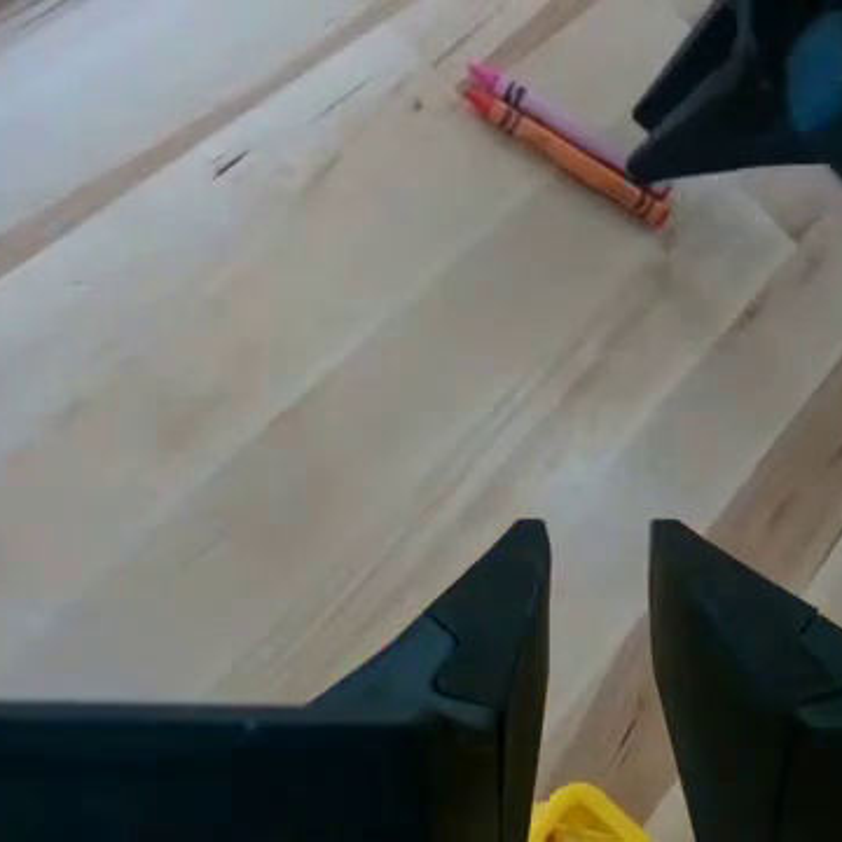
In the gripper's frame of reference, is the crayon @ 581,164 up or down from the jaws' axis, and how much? Roughly 5.1 cm up.
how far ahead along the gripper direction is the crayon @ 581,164 That'd be 21.5 cm.
